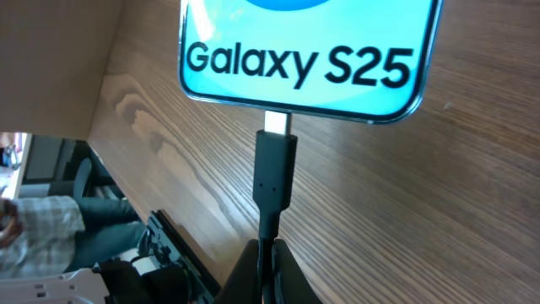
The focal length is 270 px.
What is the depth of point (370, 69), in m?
0.064
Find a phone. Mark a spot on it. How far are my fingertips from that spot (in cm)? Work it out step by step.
Where the fingertips would meet: pixel (266, 252), depth ≈ 9.5 cm
Phone: pixel (305, 51), depth ≈ 7.0 cm
Ahead = object depth - fingertip depth = 7.0 - 9.5 = -2.5 cm
Right of the fingertips ≈ 1.0 cm
Down from the fingertips ≈ -6.0 cm
Total distance = √(ahead² + right² + down²) = √((-2.5)² + 1.0² + (-6.0)²) = 6.6 cm
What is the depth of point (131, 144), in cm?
60.5
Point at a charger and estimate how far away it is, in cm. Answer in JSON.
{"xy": [276, 172], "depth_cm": 8.6}
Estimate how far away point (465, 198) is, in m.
0.242
